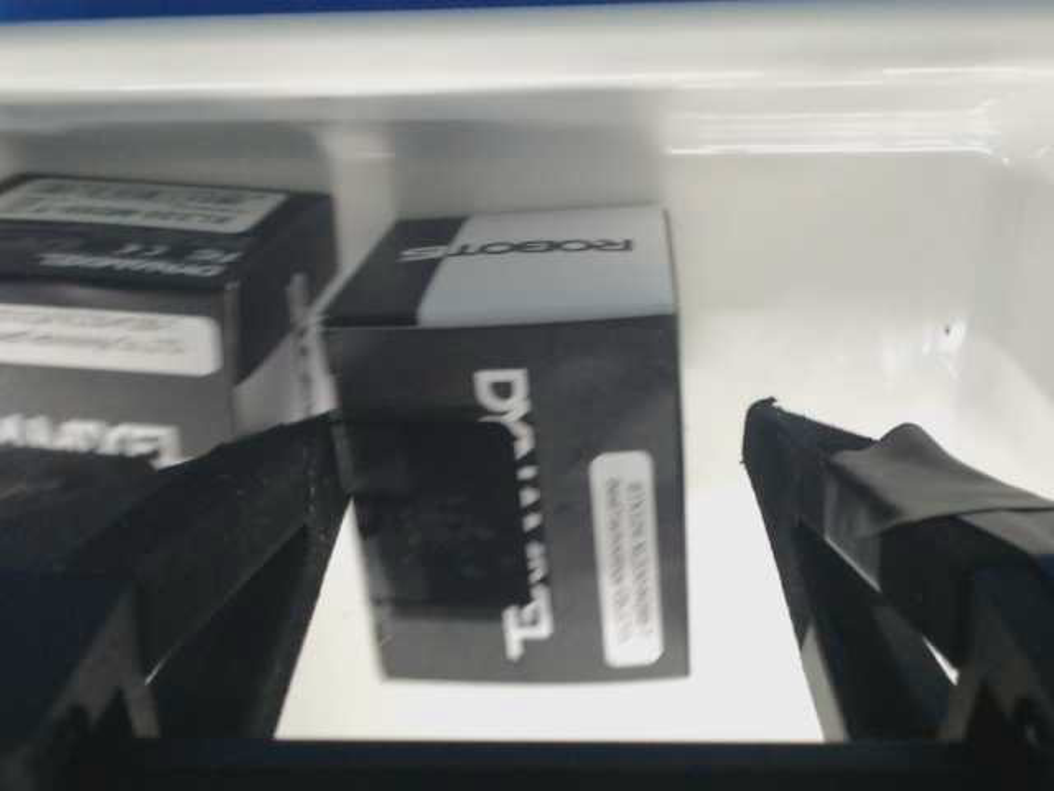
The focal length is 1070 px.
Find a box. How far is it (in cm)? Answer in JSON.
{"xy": [503, 345], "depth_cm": 13.5}
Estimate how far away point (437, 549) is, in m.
0.150
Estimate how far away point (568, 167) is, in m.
0.175
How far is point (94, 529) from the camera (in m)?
0.100
